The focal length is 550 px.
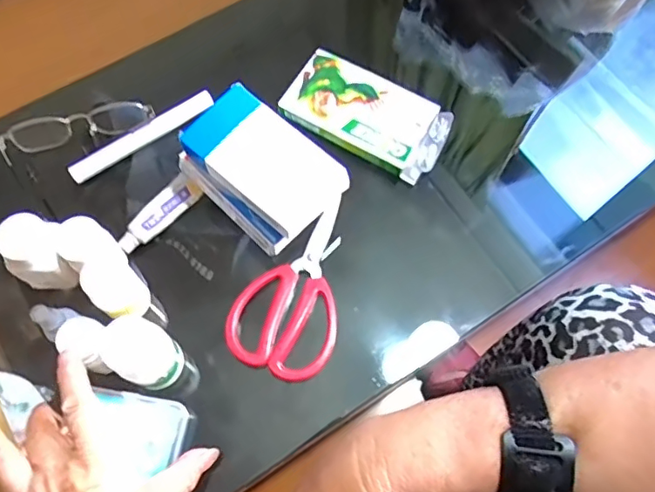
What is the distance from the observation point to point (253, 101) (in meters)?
0.436

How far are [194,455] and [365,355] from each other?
7.945 ft

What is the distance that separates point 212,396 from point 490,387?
671 mm

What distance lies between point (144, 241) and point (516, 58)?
0.590 metres

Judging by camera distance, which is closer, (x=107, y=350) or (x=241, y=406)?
(x=107, y=350)

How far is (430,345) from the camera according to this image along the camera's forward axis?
6.929 feet

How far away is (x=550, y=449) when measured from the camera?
296 mm

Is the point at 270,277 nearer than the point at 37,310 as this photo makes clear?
Yes

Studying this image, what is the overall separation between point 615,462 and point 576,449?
0.71 inches

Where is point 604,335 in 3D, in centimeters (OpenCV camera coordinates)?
(17.6, 5.7, 36.4)

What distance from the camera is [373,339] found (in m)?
2.780

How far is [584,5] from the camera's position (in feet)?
1.726

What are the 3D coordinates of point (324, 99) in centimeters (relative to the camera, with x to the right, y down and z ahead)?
(-0.3, -13.4, 50.9)

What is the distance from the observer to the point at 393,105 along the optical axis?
0.505 metres

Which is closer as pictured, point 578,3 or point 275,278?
point 275,278

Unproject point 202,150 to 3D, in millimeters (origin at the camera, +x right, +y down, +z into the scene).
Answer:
(-97, -74, 426)

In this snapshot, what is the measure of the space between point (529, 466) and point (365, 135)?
0.301 meters

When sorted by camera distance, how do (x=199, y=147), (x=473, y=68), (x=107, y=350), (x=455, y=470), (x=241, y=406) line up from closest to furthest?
(x=455, y=470) < (x=107, y=350) < (x=199, y=147) < (x=473, y=68) < (x=241, y=406)

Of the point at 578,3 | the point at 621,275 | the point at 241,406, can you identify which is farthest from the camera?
the point at 621,275

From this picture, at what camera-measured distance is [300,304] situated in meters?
0.450

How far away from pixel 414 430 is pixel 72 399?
21.4 centimetres

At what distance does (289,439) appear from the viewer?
890 mm

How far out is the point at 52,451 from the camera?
338 millimetres
